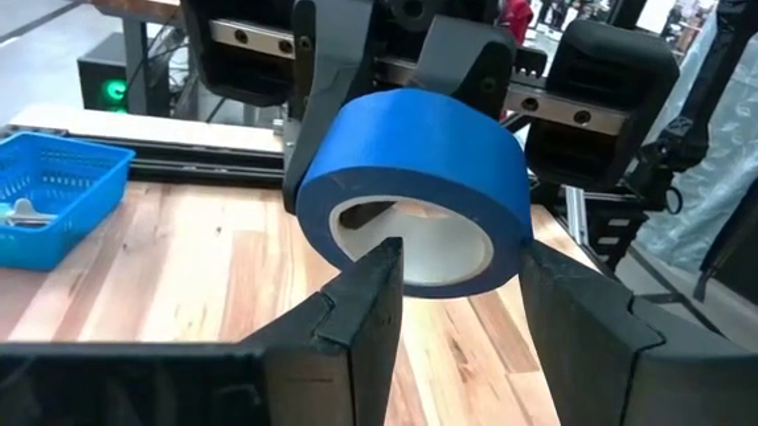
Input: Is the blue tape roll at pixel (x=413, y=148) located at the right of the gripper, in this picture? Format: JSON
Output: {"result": false}
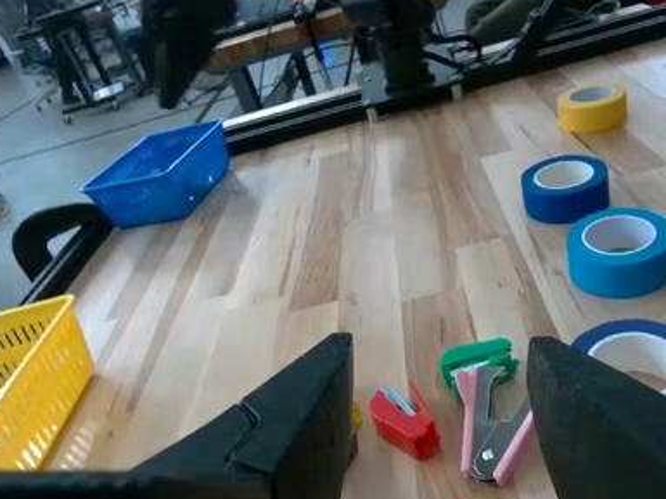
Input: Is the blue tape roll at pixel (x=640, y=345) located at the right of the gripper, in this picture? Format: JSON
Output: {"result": true}
